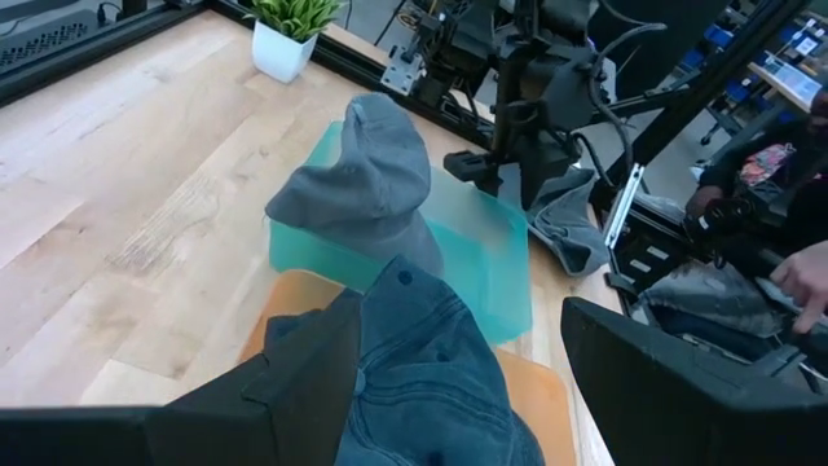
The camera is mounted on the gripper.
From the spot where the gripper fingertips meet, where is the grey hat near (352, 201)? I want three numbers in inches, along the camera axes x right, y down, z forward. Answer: (-2.3, -1.8, 7.7)
